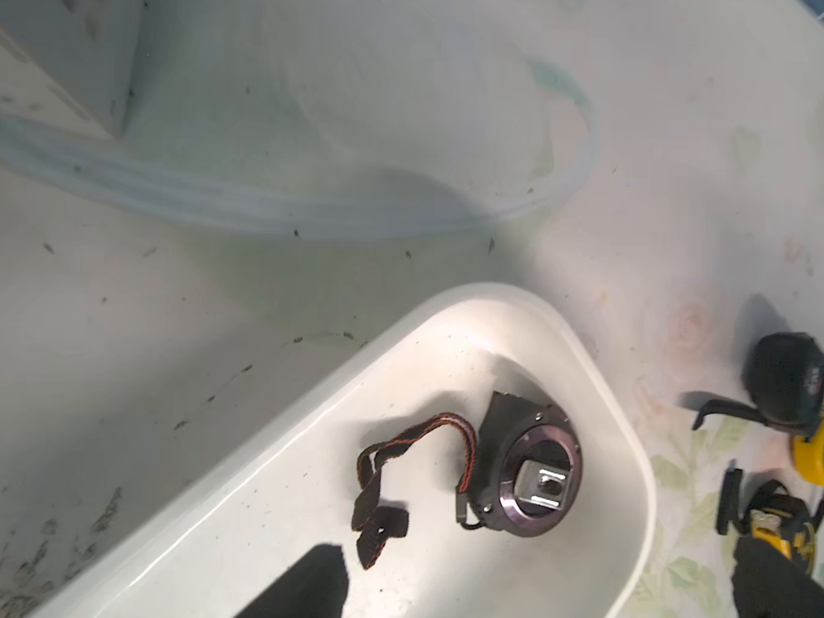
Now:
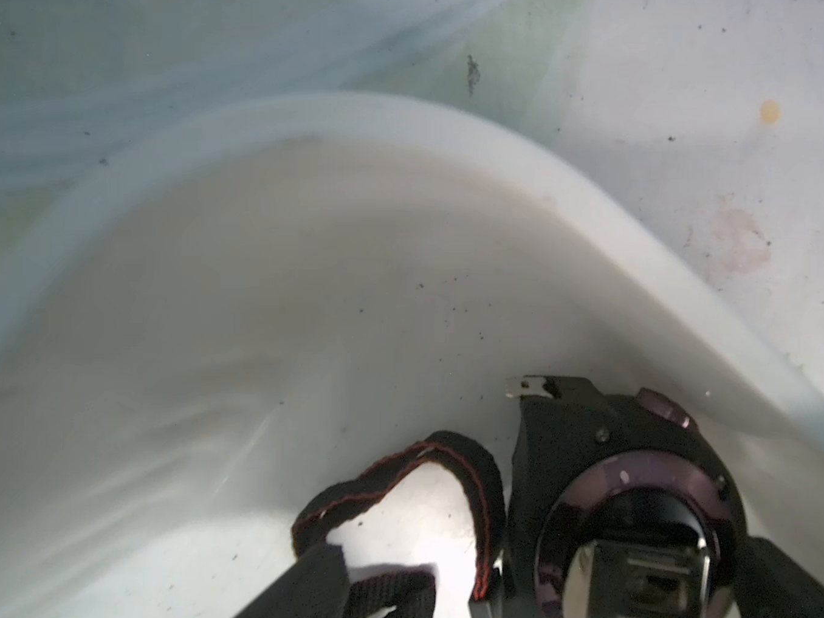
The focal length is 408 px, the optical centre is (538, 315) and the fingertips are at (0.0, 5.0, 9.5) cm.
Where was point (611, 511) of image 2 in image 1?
[537, 448]
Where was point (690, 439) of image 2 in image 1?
[568, 426]
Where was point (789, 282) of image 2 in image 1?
[603, 370]
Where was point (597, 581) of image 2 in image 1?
[527, 479]
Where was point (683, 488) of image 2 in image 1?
[567, 444]
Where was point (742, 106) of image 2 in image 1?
[594, 290]
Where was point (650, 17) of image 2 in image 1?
[565, 243]
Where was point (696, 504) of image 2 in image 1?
[571, 452]
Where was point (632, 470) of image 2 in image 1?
[548, 432]
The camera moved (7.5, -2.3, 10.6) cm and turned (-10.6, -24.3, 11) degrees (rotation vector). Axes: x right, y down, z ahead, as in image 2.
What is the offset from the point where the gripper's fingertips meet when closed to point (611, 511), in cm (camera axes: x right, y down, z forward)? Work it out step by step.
In image 1: (537, 448)
Lens distortion: small
With the camera's turn undone = (537, 448) rotated by (10.6, 24.3, -11) degrees = (737, 357)
Disparity in y = 357 - 511 = -154 px
Pixels from centre = 357 - 315 = 42 px
Depth = (focal length * move down - pixels from centre * move ahead) / disparity = (408 * (-2.3) - 42 * 10.6) / (-154) = (-938.4 - 445.2) / (-154) = -1383.6 / (-154) = 9.0 cm
Right of the camera ≈ 1.6 cm
Down from the camera ≈ 4.0 cm
From the fingertips = (right, down, depth) - fingertips = (1.6, 4.0, 9.0) - (0.0, 5.0, 9.5) = (1.6, -1.0, -0.5) cm
Is that point where the fingertips would close? maybe
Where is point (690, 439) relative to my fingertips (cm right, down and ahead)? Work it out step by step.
In image 1: (568, 426)
Lens distortion: small, but non-square pixels can throw off triangulation
Estimated depth ≈ 9.1 cm
Right of the camera ≈ 3.4 cm
Down from the camera ≈ 2.6 cm
From the fingertips = (right, down, depth) - fingertips = (3.4, 2.6, 9.1) - (0.0, 5.0, 9.5) = (3.4, -2.4, -0.4) cm
Is that point where the fingertips would close? no
